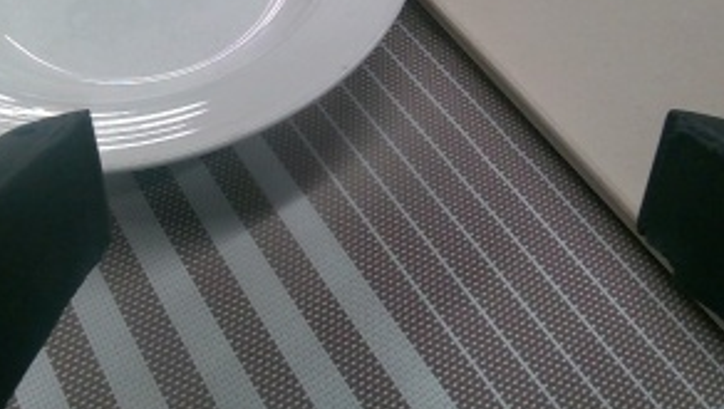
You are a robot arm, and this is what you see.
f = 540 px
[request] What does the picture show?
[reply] A gripper's two dark fingers over a striped woven surface, with a shiny white plate at the upper left and a flat beige surface at the upper right.
[request] How far away from the viewer does the striped placemat seen at (335,316) sit?
[reply] 16.4 centimetres
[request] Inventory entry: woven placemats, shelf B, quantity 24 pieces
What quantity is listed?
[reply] 24 pieces
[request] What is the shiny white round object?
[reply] A plate
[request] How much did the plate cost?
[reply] The photo doesn't show its price, so I can't tell.
[request] Check if the point seen at (670,18) is closer to camera than the spot at pixel (720,167). Return a boolean.
[reply] false
[request] Between the spot at pixel (254,338) and the spot at pixel (1,318), which is at greater depth?
[reply] the spot at pixel (254,338)
